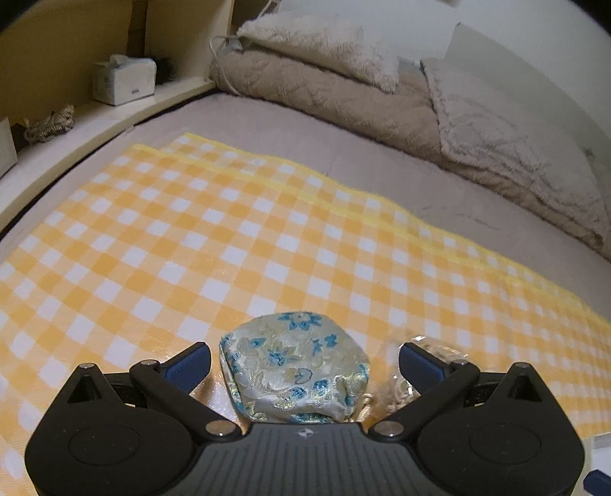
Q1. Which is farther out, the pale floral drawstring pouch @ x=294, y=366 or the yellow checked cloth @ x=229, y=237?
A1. the yellow checked cloth

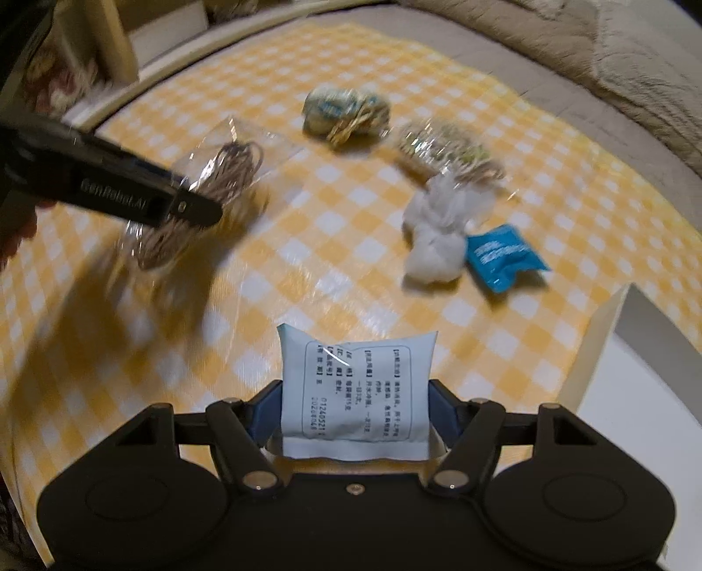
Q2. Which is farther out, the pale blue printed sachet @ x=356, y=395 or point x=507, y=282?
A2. point x=507, y=282

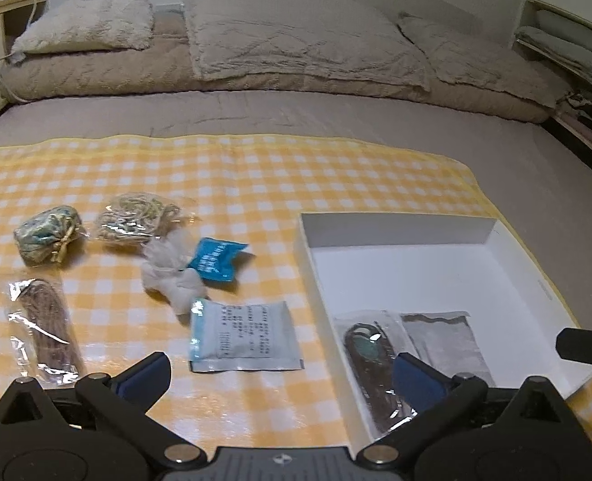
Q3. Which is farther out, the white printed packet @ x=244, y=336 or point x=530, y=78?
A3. point x=530, y=78

